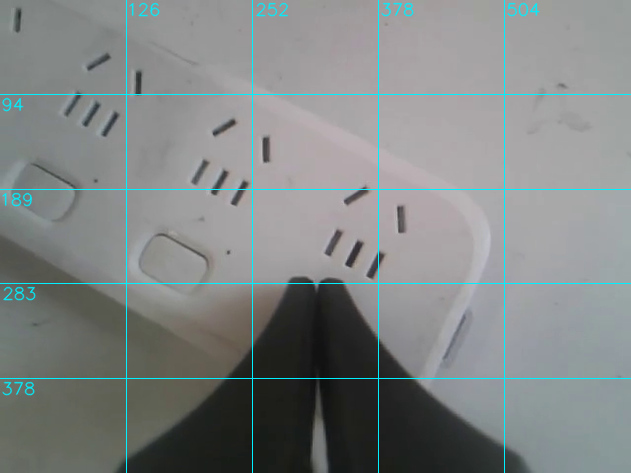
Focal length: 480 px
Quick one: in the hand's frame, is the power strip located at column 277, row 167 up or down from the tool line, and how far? Up by 0.038 m.
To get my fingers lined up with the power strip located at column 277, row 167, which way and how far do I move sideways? Left by 0.009 m.
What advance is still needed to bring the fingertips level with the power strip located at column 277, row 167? 0.024 m.
